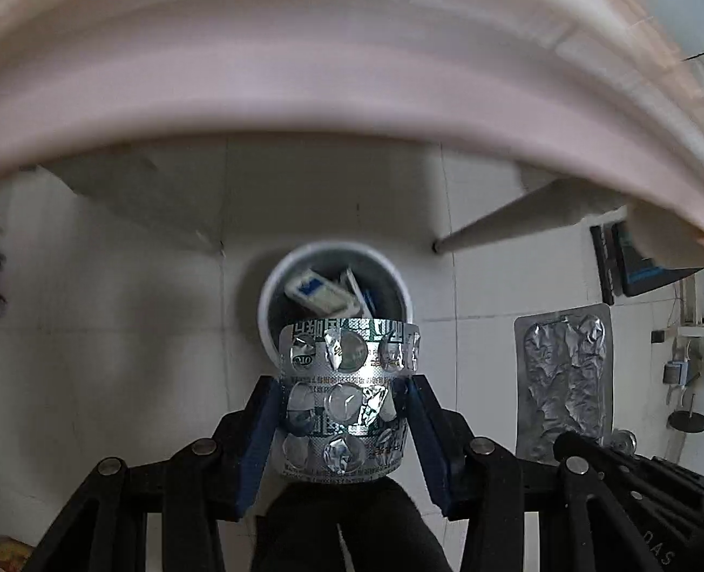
Give me the depth of pixel (143, 297). Use m.
0.659 m
what is distance of pixel (180, 380) to the camera
Use m.
0.666 m
Say how much deeper pixel (567, 279) sits than pixel (400, 249). Use m.
0.120 m
